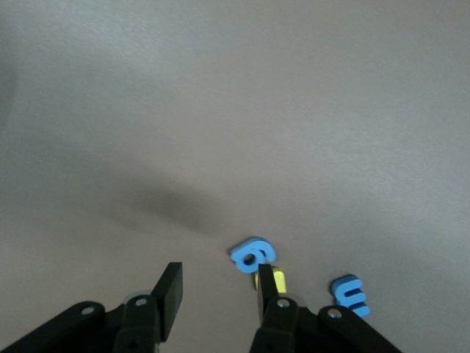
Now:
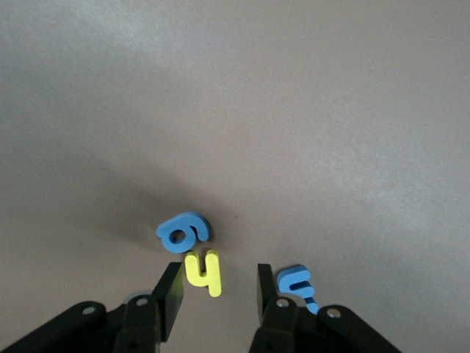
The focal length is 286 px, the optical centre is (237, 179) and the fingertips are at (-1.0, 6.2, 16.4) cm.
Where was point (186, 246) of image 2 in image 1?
[256, 267]
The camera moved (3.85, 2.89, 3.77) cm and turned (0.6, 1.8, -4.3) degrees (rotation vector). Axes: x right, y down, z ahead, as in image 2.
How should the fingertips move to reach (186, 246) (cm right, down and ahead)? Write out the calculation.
In image 1: (256, 267)
Lens distortion: small
With the camera's turn undone = (256, 267) rotated by (-0.6, -1.8, 4.3) degrees = (240, 271)
Shift in x = 240 - 186 = 54 px
Pixels from centre = 240 - 237 = 3 px
Depth = (focal length · move right - pixels from centre · move ahead) / shift = (286 · 3.85 - 3 · 3.77) / 54 = (1101.1 - 11.31) / 54 = 1089.79 / 54 = 20.2 cm
Right of the camera = (x - centre x) · depth / focal length = (186 - 237) · 20.2 / 286 = -3.6 cm
Down from the camera = (y - centre y) · depth / focal length = (246 - 179) · 20.2 / 286 = 4.7 cm
Offset = (right, down, depth) - fingertips = (-3.6, 4.7, 20.2) - (-1.0, 6.2, 16.4) = (-2.6, -1.5, 3.8) cm
Would closing now pinch that exact spot? no
